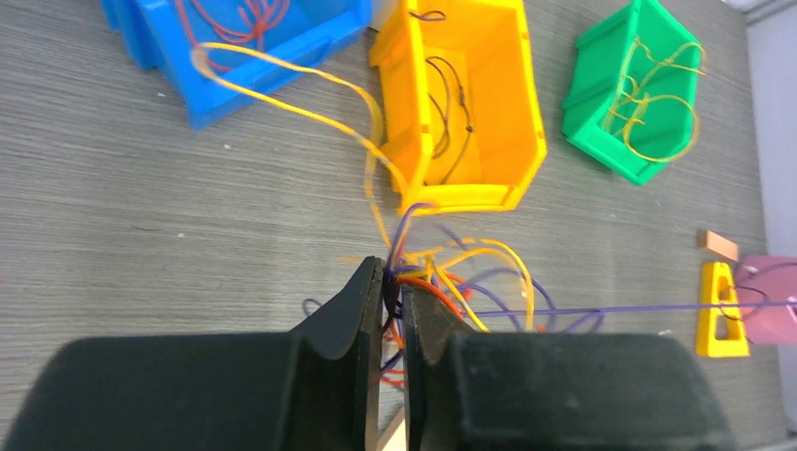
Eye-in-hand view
Would pulling the green bin near (613, 60) to the left bring it closer to the centre of the photo?
1. no
2. yes
Answer:
2. yes
Pulling the green bin near (613, 60) to centre it in the picture: is the trailing edge its right or left side?
1. left
2. right
Answer:
2. right
